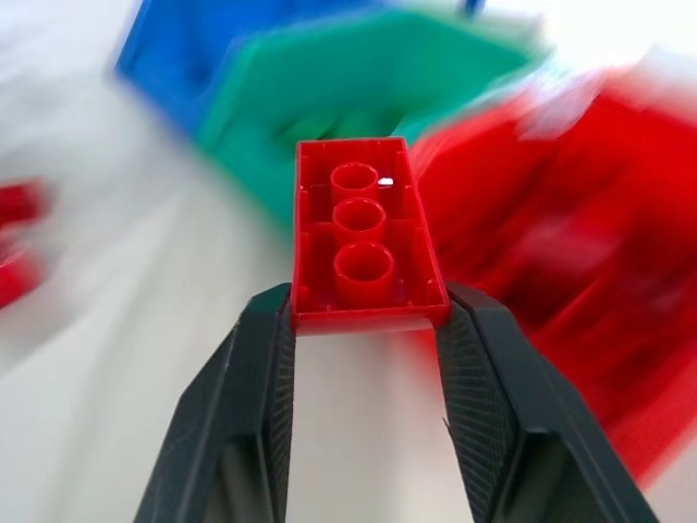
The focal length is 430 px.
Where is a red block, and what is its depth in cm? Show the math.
Pixel: (366, 272)
Edge pixels: (296, 238), (427, 230)
Size in pixels = √((427 − 296)² + (238 − 230)²) = 131 px
True size ≈ 2.9 cm
Distance from the camera = focal length × true size / size in pixels = 430 × 2.9 / 131 = 9.5 cm
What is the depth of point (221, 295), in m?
0.214
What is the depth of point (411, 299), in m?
0.093
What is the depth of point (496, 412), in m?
0.061
